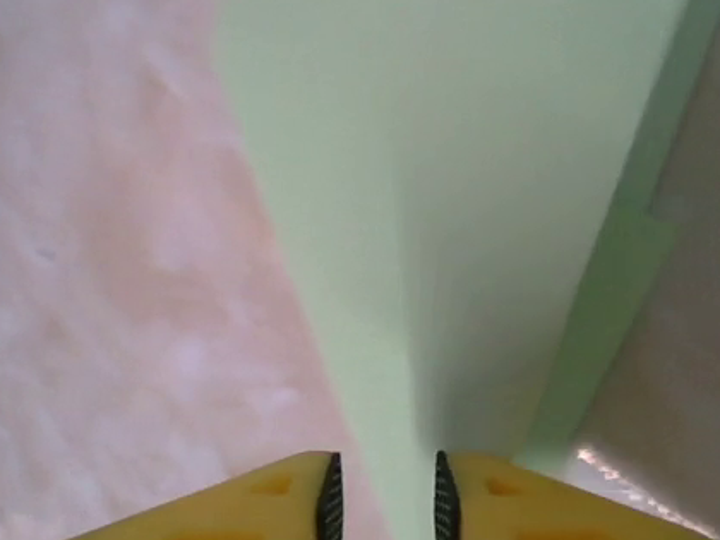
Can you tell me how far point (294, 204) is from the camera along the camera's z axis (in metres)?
0.138

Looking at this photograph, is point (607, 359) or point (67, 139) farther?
point (67, 139)

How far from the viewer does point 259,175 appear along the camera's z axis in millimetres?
143

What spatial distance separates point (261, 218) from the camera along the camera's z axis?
5.70 inches

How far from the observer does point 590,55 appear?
9.6cm

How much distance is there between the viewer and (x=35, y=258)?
0.688 ft

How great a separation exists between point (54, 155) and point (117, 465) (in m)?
0.090

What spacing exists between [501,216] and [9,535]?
22.5 cm

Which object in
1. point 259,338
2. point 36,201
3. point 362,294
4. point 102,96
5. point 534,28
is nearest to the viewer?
point 534,28

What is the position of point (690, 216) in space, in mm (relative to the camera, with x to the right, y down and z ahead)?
(46, -7, 91)

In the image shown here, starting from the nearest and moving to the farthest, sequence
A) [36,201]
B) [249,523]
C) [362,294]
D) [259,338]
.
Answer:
1. [249,523]
2. [362,294]
3. [259,338]
4. [36,201]

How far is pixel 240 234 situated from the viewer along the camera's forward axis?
0.491ft

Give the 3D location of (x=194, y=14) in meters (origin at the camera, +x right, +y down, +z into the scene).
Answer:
(-0.037, -0.057, 0.150)

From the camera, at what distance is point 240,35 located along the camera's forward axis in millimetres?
141

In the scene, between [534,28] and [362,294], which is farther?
[362,294]

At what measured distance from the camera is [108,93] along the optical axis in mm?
174

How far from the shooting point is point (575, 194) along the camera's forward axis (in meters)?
0.101

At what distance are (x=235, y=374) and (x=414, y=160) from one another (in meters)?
0.069

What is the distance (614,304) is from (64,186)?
0.515 feet

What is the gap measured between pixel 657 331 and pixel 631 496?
0.026m

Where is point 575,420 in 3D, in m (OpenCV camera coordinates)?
(0.034, 0.024, 0.107)

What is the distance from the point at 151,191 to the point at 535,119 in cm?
10.2
